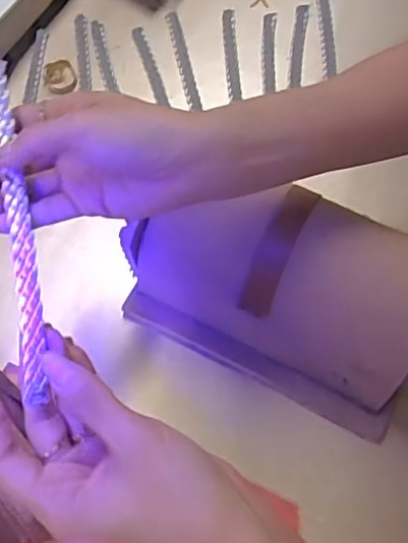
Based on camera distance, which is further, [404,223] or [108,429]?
[404,223]

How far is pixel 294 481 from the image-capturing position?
0.43 meters

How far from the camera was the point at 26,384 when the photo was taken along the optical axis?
29.1 cm

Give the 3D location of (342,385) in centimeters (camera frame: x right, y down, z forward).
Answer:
(9.5, 7.7, 43.3)

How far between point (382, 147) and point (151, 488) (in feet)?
0.75

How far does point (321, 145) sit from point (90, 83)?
333 millimetres

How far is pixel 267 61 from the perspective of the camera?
22.74 inches

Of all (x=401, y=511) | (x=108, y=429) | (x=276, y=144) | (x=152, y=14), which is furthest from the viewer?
(x=152, y=14)

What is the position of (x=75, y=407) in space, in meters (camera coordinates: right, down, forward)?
(-0.060, 0.061, 0.276)

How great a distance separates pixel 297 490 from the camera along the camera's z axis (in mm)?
429

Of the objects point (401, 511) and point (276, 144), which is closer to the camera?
point (276, 144)

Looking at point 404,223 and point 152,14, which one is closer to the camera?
point 404,223

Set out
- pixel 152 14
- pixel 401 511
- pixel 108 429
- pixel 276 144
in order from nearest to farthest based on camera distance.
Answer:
pixel 108 429
pixel 276 144
pixel 401 511
pixel 152 14

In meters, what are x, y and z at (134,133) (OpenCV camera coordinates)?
(-0.035, -0.070, 0.285)

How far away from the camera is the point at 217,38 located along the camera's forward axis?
1.950ft

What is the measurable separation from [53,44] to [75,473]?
45.2 cm

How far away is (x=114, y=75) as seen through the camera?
0.57m

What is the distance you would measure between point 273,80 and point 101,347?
1.027 ft

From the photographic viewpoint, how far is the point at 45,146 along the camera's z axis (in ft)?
0.95

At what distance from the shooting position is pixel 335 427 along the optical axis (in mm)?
444

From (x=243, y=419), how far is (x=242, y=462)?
0.03 m

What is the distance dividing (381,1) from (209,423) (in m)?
0.50

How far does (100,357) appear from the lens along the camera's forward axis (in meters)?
0.47
